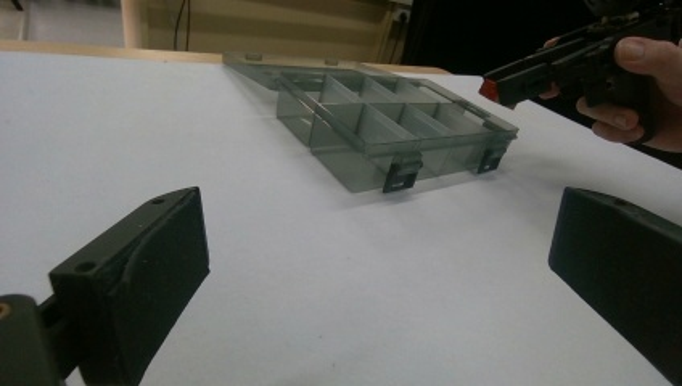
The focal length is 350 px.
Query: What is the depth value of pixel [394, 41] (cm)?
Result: about 192.5 centimeters
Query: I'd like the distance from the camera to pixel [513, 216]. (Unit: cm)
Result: about 28.5 centimeters
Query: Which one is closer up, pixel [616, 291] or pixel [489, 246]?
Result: pixel [616, 291]
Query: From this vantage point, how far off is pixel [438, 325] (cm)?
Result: about 17.6 centimeters
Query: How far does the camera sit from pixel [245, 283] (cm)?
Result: about 16.7 centimeters
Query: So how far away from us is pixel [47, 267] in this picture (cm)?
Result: about 14.8 centimeters
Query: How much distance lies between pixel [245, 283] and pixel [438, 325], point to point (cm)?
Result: about 9.8 centimeters
